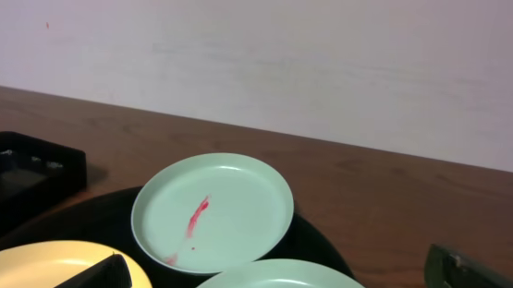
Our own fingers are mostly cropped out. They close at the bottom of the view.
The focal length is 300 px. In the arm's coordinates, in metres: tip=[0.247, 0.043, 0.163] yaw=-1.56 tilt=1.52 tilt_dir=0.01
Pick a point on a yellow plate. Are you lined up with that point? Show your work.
Yellow plate: at (30, 286)
Where the gripper would land if it went straight down: below the picture
Error right in the picture ≈ -0.202 m
Error up in the picture ≈ 0.114 m
Picture right, in the arm's axes = (cos(yaw), sin(yaw)) = (cos(-1.56), sin(-1.56)) = (0.011, -1.000)
Picture up, in the arm's axes = (-sin(yaw), cos(yaw)) = (1.000, 0.011)
Move = error right × picture right + error up × picture up = -0.202 × (0.011, -1.000) + 0.114 × (1.000, 0.011) = (0.112, 0.203) m
New position = tip + move = (0.247, 0.043) + (0.112, 0.203) = (0.359, 0.246) m
Distance to move = √(0.112² + 0.203²) = 0.232 m
Lined up (within 0.02 m)? 0.232 ≥ 0.02, so no
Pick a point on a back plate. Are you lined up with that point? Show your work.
Back plate: at (213, 214)
Where the gripper would land if it went straight down: below the picture
Error right in the picture ≈ -0.056 m
Error up in the picture ≈ 0.216 m
Picture right, in the arm's axes = (cos(yaw), sin(yaw)) = (cos(-1.56), sin(-1.56)) = (0.011, -1.000)
Picture up, in the arm's axes = (-sin(yaw), cos(yaw)) = (1.000, 0.011)
Move = error right × picture right + error up × picture up = -0.056 × (0.011, -1.000) + 0.216 × (1.000, 0.011) = (0.215, 0.058) m
New position = tip + move = (0.247, 0.043) + (0.215, 0.058) = (0.462, 0.101) m
Distance to move = √(0.215² + 0.058²) = 0.223 m
Lined up (within 0.02 m)? 0.223 ≥ 0.02, so no
